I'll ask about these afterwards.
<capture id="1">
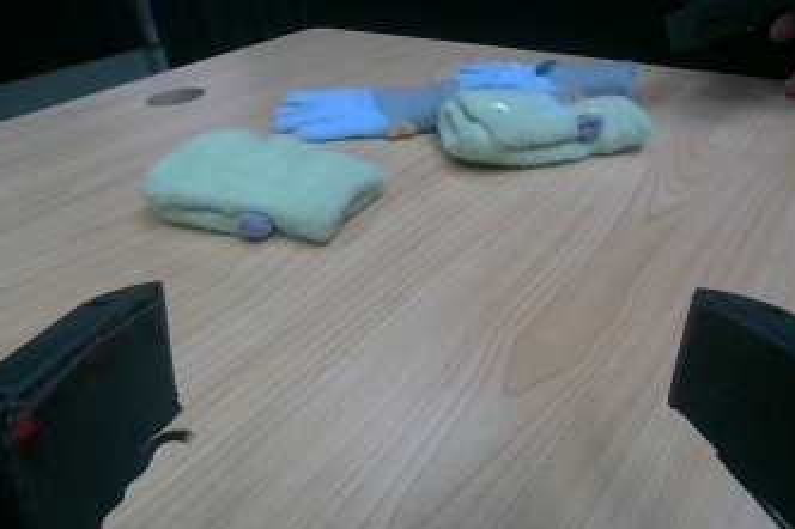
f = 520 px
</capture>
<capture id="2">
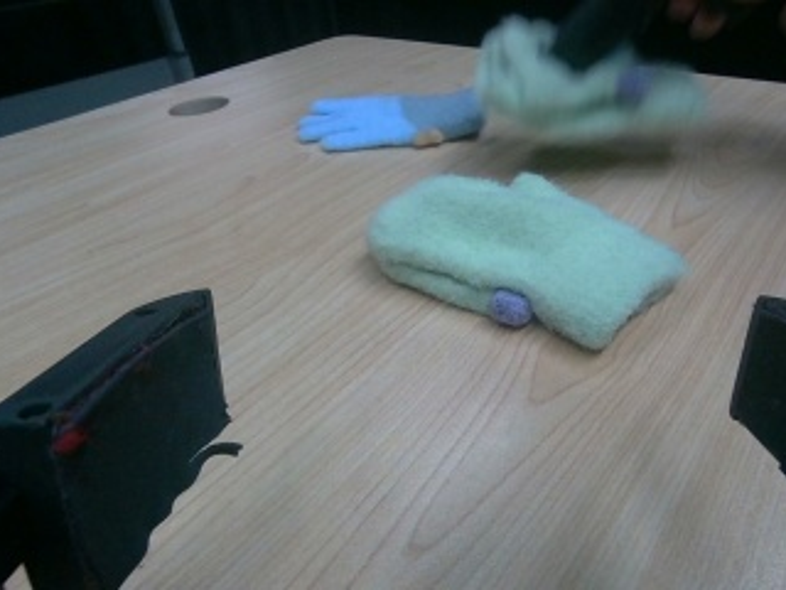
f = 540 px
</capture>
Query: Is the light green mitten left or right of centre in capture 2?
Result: Right
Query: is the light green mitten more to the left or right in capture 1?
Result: Left
